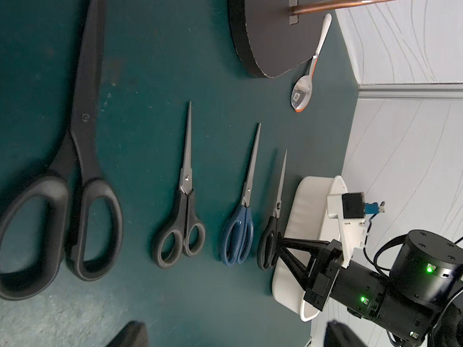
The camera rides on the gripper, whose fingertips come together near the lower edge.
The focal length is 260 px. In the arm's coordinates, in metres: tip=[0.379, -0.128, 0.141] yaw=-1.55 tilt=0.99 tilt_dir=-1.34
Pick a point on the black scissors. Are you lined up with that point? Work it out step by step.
Black scissors: at (49, 187)
Where the gripper would land if lowered straight down: (69, 242)
Gap right in the image ≈ -0.005 m
Gap up in the image ≈ 0.034 m
Image right, in the arm's axes = (cos(yaw), sin(yaw)) = (cos(-1.55), sin(-1.55)) = (0.021, -1.000)
Image up, in the arm's axes = (-sin(yaw), cos(yaw)) = (1.000, 0.021)
Move = gap right * image right + gap up * image up = -0.005 * (0.021, -1.000) + 0.034 * (1.000, 0.021) = (0.034, 0.006) m
Goal = tip + move = (0.379, -0.128) + (0.034, 0.006) = (0.413, -0.122) m
Length of the move = sqrt(0.034^2 + 0.006^2) = 0.035 m
Lined up (within 0.02 m)? 0.035 >= 0.02, so no
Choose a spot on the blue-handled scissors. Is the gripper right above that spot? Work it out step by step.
Blue-handled scissors: at (237, 238)
Where the gripper would land if lowered straight down: (69, 242)
Gap right in the image ≈ 0.180 m
Gap up in the image ≈ -0.072 m
Image right, in the arm's axes = (cos(yaw), sin(yaw)) = (cos(-1.55), sin(-1.55)) = (0.021, -1.000)
Image up, in the arm's axes = (-sin(yaw), cos(yaw)) = (1.000, 0.021)
Move = gap right * image right + gap up * image up = 0.180 * (0.021, -1.000) + (-0.072) * (1.000, 0.021) = (-0.068, -0.182) m
Goal = tip + move = (0.379, -0.128) + (-0.068, -0.182) = (0.311, -0.310) m
Length of the move = sqrt((-0.068)^2 + (-0.182)^2) = 0.194 m
Lined up (within 0.02 m)? 0.194 >= 0.02, so no
